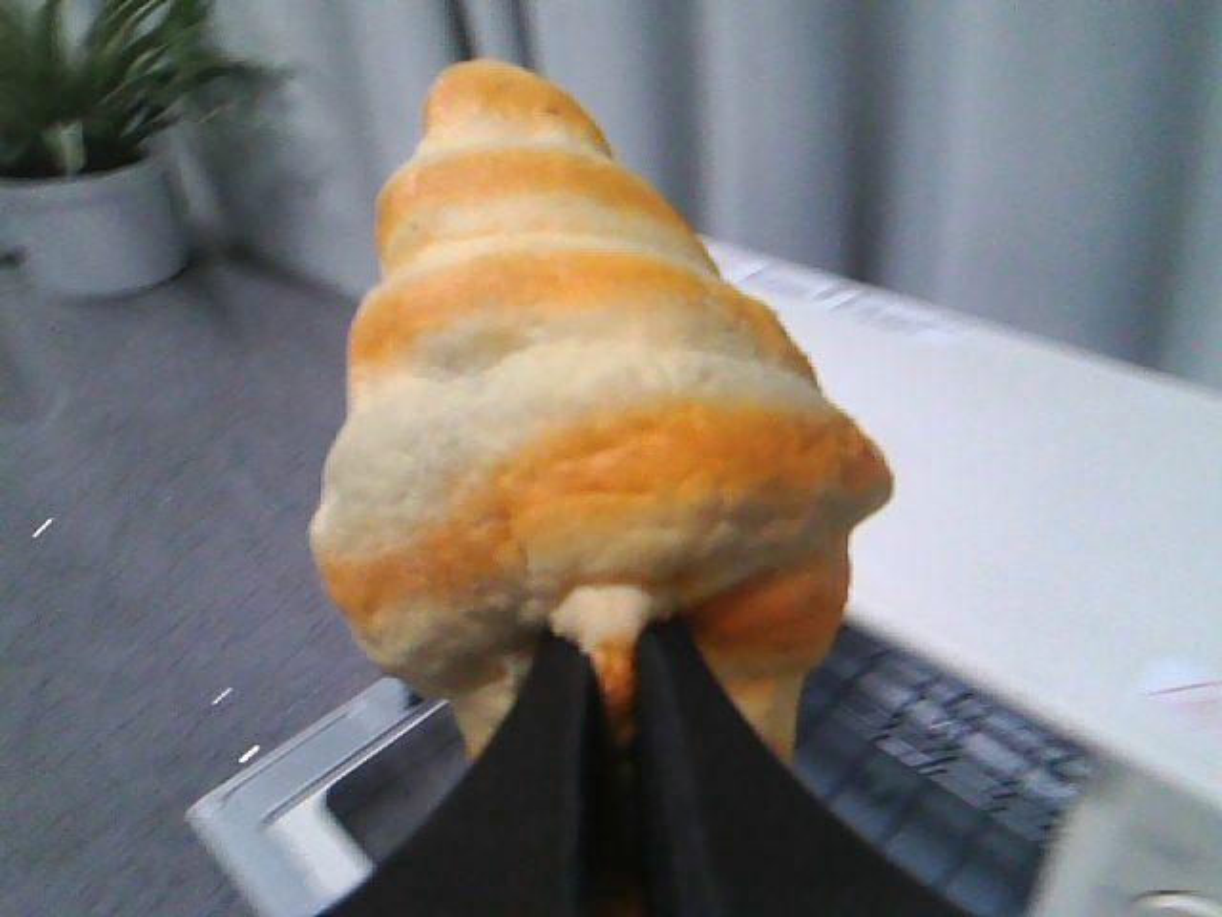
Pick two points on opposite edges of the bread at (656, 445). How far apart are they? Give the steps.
Actual size ~ 7.8 cm
Edge pixels: (348, 381), (890, 494)
Size in pixels = sqrt((890 - 348)**2 + (494 - 381)**2) = 554 px
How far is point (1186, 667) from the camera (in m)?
0.246
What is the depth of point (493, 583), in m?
0.109
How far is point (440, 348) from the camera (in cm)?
12.4
